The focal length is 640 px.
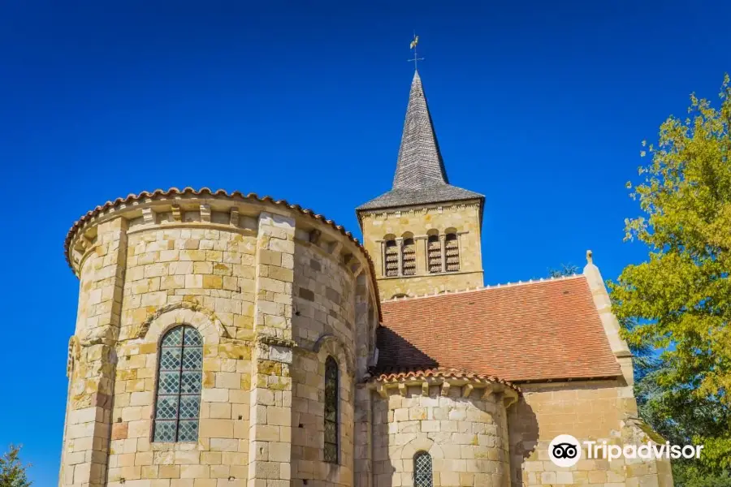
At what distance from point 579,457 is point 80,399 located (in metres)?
10.5

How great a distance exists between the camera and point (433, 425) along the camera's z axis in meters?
13.4

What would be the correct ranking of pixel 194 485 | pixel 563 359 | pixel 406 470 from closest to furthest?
pixel 194 485 < pixel 406 470 < pixel 563 359

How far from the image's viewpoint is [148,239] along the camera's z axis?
1179 centimetres

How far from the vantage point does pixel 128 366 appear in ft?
35.9

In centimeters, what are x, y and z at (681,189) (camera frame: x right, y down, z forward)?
(699, -120, 1422)

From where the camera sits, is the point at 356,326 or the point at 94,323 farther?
the point at 356,326

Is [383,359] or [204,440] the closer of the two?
[204,440]

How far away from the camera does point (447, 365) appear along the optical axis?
16234 mm

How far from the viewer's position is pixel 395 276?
3141 centimetres

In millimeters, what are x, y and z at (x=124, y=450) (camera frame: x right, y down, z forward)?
(-3908, 3354, 10422)

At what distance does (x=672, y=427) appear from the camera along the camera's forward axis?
25.8m

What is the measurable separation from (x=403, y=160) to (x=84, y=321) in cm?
2669

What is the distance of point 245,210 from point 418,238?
20.3 meters

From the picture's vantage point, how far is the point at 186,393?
1085cm

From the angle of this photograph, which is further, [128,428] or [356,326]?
[356,326]

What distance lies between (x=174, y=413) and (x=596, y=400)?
9517mm

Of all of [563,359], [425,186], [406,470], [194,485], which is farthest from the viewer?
[425,186]

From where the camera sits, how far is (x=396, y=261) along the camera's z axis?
31.5 m

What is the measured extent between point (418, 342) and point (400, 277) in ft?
45.3

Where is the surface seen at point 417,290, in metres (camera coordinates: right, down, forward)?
(2.51, 2.24, 30.78)

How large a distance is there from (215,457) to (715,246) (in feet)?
34.0

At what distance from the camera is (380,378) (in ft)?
45.5
